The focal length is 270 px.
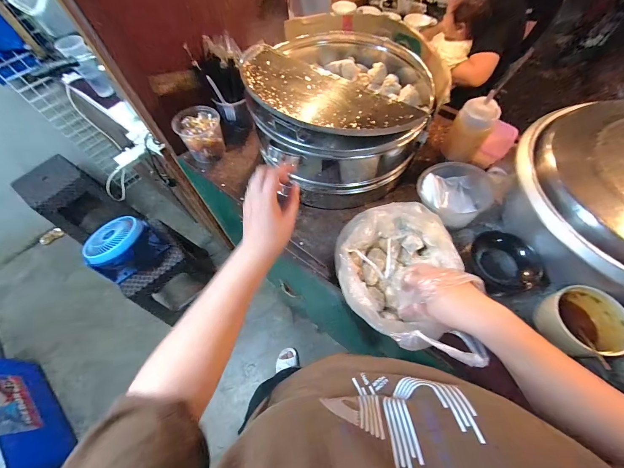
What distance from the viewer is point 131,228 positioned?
39.38 inches

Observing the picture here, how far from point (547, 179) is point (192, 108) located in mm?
799

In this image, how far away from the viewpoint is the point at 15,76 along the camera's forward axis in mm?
1210

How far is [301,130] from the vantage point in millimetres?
486

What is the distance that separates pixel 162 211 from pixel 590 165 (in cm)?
203.5

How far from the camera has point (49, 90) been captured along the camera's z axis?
4.319 feet

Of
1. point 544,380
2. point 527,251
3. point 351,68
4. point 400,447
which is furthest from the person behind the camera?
point 351,68

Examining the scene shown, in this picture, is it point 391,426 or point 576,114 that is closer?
point 391,426

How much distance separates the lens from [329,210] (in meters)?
0.652

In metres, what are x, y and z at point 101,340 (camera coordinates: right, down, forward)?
(-1.152, 0.586, 1.465)

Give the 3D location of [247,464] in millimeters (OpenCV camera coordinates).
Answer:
(-45, 162, 187)

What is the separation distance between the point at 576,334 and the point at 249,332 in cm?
126.9

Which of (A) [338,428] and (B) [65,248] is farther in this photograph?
(B) [65,248]

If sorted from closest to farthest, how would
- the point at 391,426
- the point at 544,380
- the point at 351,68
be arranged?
the point at 391,426, the point at 544,380, the point at 351,68

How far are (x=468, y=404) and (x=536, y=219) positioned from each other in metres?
0.380

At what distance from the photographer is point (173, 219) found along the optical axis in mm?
1804

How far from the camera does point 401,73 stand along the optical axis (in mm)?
743

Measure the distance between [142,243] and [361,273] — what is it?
3.064 ft

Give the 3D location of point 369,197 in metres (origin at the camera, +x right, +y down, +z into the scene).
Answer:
(0.140, -0.088, 0.653)

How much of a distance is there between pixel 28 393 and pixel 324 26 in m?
1.918

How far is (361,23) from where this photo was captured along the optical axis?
2.226 ft

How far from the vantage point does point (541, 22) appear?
1641mm

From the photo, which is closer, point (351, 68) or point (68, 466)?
point (68, 466)
